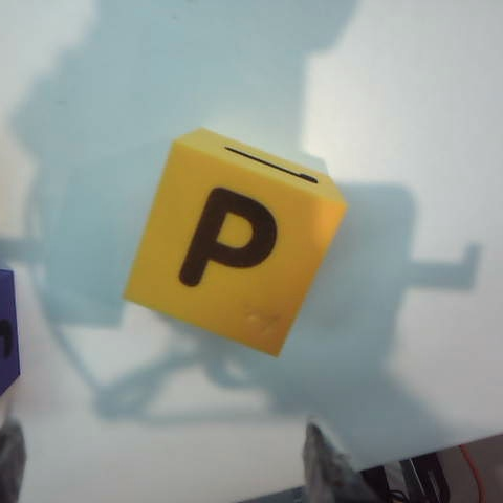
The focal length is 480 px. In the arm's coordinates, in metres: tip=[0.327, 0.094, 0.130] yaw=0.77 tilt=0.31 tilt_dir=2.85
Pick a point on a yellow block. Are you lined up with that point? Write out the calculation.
Yellow block: pixel (244, 222)
Spot straight below the gripper: (206, 327)
Offset right in the image ≈ 0.011 m
Offset up in the image ≈ 0.033 m
Image right, in the arm's axes = (cos(yaw), sin(yaw)) = (cos(0.77), sin(0.77)) = (0.718, 0.696)
Image up, in the arm's axes = (-sin(yaw), cos(yaw)) = (-0.696, 0.718)
Move = offset right · image right + offset up · image up = 0.011 · (0.718, 0.696) + 0.033 · (-0.696, 0.718) = (-0.015, 0.031) m
Goal = tip + move = (0.327, 0.094) + (-0.015, 0.031) = (0.312, 0.125) m
Length of the move = √((-0.015)² + 0.031²) = 0.034 m
Lined up (within 0.02 m)? 0.034 ≥ 0.02, so no
